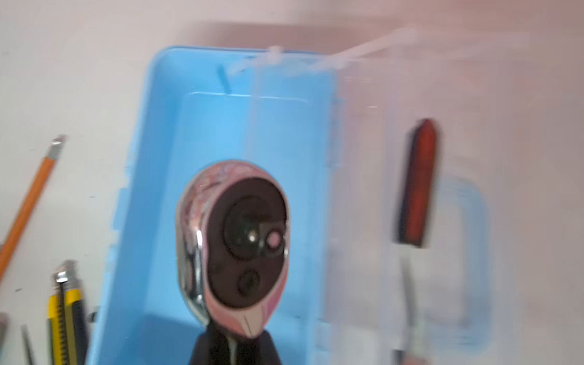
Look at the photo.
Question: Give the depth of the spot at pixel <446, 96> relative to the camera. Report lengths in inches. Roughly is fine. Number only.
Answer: 14

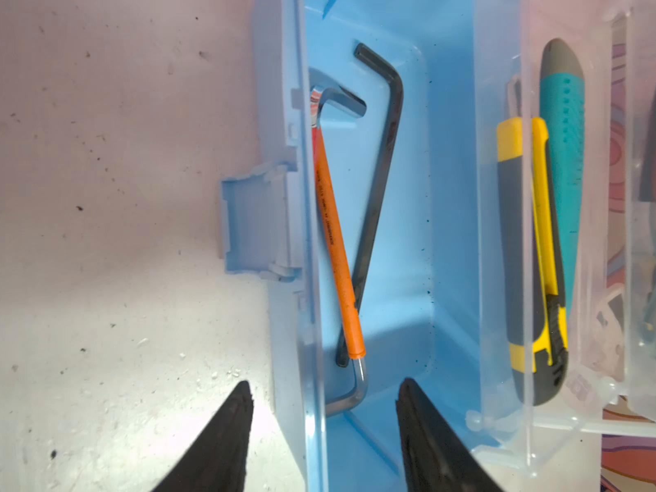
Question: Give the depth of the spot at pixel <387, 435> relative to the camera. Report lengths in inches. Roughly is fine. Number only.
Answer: 7

